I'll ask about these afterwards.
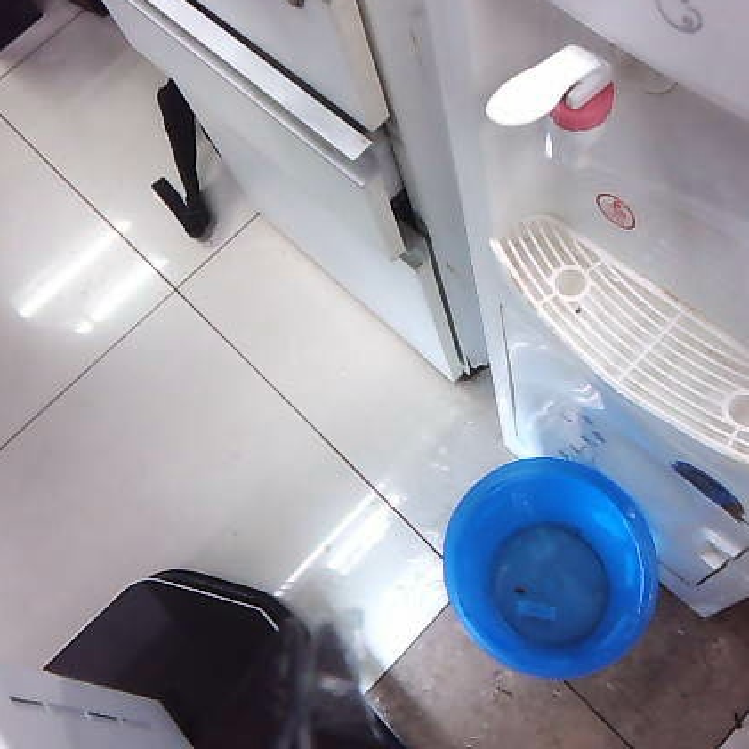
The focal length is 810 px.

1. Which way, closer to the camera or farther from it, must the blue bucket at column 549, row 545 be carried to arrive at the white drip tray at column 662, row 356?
Closer
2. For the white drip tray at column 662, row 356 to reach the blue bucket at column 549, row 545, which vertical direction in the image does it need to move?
Down
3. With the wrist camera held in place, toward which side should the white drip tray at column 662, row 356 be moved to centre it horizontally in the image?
Left
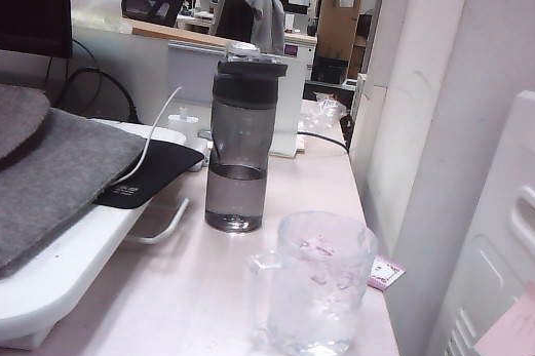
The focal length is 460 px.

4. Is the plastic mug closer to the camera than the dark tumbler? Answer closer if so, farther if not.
Closer
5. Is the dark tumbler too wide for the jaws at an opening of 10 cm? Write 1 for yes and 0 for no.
0
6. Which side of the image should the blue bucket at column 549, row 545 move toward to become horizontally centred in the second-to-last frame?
Left
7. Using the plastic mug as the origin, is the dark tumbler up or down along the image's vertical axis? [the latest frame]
Up
